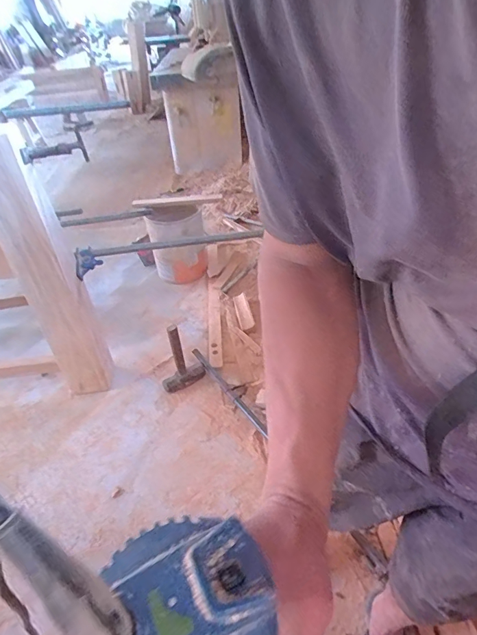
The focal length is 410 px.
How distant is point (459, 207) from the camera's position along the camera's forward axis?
0.223 meters

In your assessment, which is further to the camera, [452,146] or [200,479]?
[200,479]

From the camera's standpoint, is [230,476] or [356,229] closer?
[356,229]

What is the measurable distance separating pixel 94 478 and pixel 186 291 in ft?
3.426

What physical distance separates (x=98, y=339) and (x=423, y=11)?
4.819 ft

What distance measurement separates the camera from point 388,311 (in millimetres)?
346

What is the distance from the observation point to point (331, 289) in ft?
1.208

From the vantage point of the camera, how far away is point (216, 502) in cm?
122.8

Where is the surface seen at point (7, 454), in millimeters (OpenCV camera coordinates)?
(-778, 462, 1373)

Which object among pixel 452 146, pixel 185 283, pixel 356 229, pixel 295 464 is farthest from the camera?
pixel 185 283

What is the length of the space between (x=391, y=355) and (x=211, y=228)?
90.14 inches

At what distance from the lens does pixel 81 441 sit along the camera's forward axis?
4.719 ft

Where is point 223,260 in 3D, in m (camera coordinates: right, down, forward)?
(-0.087, -0.338, 2.412)

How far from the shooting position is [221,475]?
1305mm

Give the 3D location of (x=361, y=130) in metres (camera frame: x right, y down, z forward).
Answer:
(0.068, -0.104, 0.227)

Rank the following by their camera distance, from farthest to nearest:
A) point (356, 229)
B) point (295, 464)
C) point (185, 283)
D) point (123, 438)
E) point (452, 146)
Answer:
point (185, 283), point (123, 438), point (295, 464), point (356, 229), point (452, 146)

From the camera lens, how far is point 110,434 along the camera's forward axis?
144.7 centimetres

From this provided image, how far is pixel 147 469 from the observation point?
1.329 m

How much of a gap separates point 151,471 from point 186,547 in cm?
125.3

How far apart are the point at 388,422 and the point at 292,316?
0.239m

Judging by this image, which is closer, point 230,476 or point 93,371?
point 230,476

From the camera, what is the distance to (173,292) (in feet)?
6.879

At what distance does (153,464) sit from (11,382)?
65.9 centimetres
